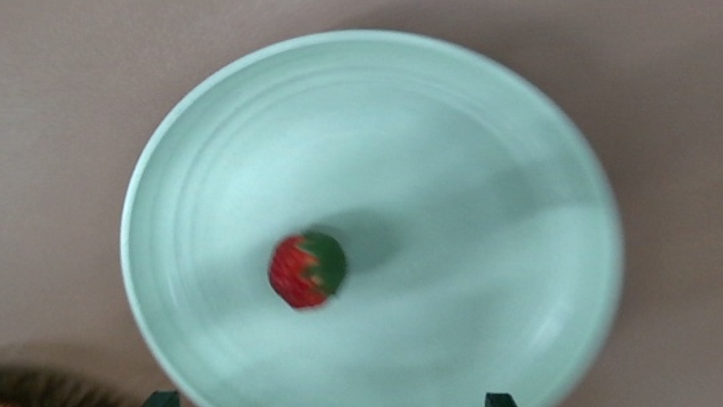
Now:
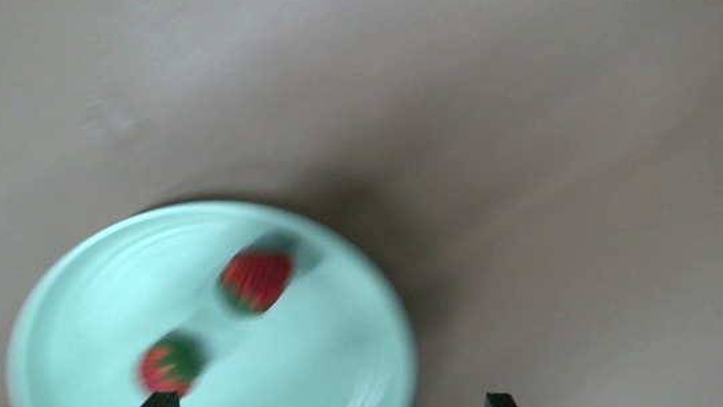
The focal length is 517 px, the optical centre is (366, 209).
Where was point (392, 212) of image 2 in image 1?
[629, 107]
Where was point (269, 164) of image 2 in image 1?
[486, 7]
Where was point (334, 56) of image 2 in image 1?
out of view
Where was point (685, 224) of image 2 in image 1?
out of view
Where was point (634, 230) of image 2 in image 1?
out of view
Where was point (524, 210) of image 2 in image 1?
out of view
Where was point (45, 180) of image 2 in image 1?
out of view
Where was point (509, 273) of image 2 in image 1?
out of view
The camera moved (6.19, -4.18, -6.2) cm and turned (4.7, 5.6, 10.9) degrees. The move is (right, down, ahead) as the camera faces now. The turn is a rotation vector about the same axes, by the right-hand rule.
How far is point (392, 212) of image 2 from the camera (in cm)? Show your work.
Same point in image 1: (629, 107)
Lens distortion: small
Without the rotation = (629, 107) rotated by (-4.7, -5.6, -10.9) degrees = (547, 113)
Parallax in x = 547 - 392 = 155 px
Pixels from centre = 547 - 366 = 181 px
Depth = (focal length * move right - pixels from centre * move ahead) / parallax = (517 * 6.19 - 181 * (-6.2)) / 155 = (3200.23 - (-1122.2)) / 155 = 4322.43 / 155 = 27.9 cm
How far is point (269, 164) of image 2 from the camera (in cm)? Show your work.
Same point in image 1: (486, 7)
Lens distortion: small
Without the rotation = (486, 7) rotated by (-4.7, -5.6, -10.9) degrees = (397, 43)
Parallax in x = 397 - 269 = 128 px
Pixels from centre = 397 - 366 = 31 px
Depth = (focal length * move right - pixels from centre * move ahead) / parallax = (517 * 6.19 - 31 * (-6.2)) / 128 = (3200.23 - (-192.2)) / 128 = 3392.43 / 128 = 26.5 cm
